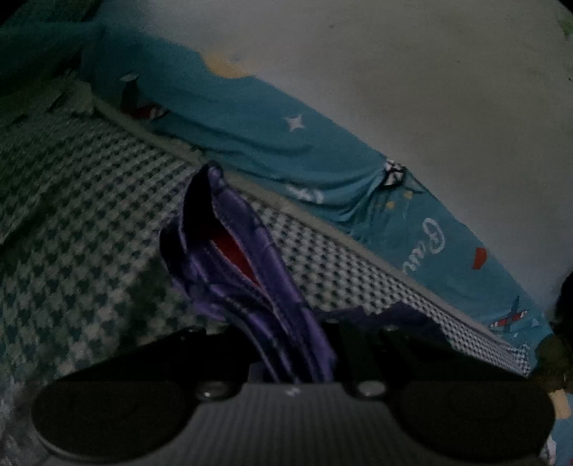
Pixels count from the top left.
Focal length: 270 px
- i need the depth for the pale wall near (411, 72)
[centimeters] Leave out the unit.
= 41.1
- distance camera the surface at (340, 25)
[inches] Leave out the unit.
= 14.9
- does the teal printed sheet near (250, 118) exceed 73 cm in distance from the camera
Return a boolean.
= false
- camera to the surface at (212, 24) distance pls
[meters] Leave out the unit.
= 0.387
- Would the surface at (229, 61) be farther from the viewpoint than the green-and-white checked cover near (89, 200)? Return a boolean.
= true
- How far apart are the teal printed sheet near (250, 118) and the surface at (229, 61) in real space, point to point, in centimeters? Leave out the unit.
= 12.2
